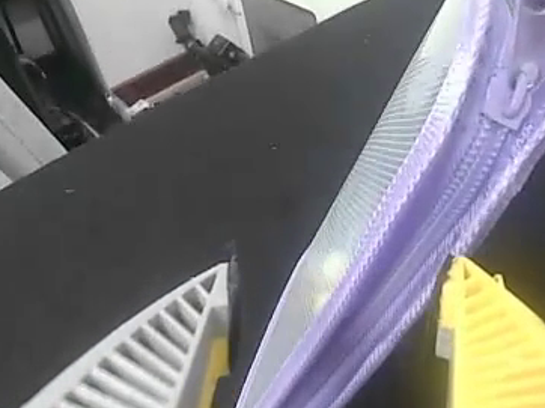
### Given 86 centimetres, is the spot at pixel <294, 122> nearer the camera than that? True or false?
True.

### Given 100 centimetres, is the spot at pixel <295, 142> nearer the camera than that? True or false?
True.

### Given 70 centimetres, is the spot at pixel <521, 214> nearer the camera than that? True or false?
True.

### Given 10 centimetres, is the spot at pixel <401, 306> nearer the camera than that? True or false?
False.

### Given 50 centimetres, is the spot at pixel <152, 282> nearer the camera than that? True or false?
True.

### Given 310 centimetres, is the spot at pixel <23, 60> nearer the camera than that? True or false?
True.

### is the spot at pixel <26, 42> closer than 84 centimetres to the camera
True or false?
False.

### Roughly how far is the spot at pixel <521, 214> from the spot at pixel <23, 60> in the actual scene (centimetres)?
150 centimetres.

